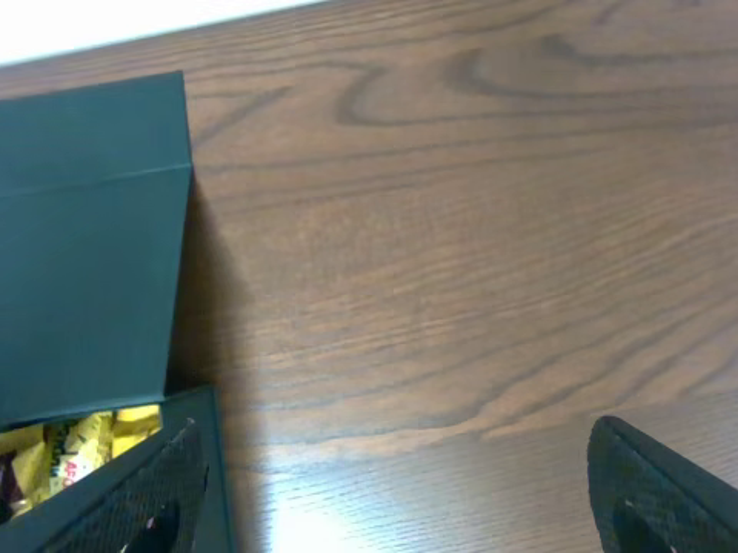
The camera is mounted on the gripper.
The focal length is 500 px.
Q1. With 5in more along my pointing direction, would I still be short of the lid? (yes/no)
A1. yes

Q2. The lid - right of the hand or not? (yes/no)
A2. no

